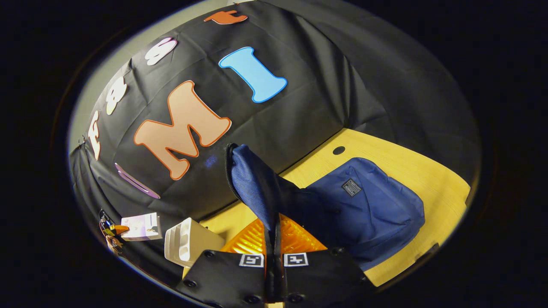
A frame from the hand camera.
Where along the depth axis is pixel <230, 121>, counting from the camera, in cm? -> approx. 31.7 centimeters
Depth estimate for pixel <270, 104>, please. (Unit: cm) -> approx. 31.8 centimeters
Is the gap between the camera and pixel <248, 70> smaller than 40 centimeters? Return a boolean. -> true
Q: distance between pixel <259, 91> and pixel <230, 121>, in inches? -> approx. 4.3 inches
